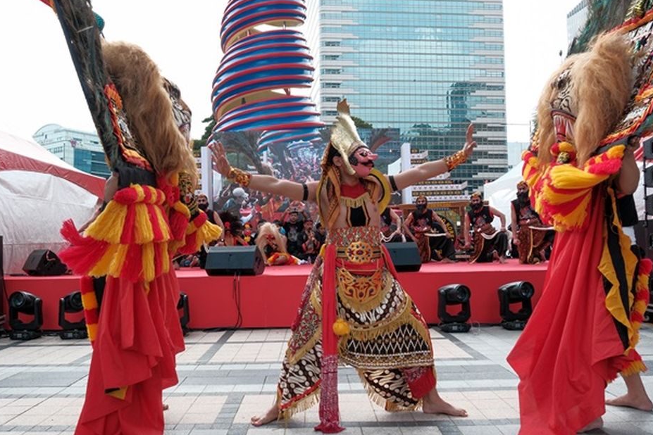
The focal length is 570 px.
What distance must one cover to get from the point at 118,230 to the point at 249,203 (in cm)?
1244

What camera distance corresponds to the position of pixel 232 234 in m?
10.7

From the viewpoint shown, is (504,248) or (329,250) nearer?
(329,250)

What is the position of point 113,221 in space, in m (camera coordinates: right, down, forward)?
(-1.11, 0.02, 2.90)

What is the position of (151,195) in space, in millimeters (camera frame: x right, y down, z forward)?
(-960, -122, 3058)

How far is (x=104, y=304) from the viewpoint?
9.79 ft

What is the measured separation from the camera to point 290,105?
48.1ft

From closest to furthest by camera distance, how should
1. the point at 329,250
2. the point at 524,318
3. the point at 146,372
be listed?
the point at 146,372, the point at 329,250, the point at 524,318

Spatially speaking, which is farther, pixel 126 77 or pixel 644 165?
pixel 644 165

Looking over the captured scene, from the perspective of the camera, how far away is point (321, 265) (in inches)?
145

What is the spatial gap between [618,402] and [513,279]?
355cm

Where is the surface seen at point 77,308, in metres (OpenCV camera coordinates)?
(-3.17, 1.16, 7.05)

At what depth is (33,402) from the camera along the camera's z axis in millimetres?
4290

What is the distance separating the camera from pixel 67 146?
19723mm

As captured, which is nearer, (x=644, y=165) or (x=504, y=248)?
(x=644, y=165)

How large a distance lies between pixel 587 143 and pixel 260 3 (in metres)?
13.0

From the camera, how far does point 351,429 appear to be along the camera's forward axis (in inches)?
140

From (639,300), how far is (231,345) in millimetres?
4178

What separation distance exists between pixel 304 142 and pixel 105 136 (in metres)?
11.9

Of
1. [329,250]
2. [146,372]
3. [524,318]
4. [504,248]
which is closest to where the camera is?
[146,372]

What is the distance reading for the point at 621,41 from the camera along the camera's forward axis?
3.45m

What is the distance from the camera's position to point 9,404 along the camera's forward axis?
4.23m

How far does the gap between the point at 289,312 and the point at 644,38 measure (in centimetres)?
511
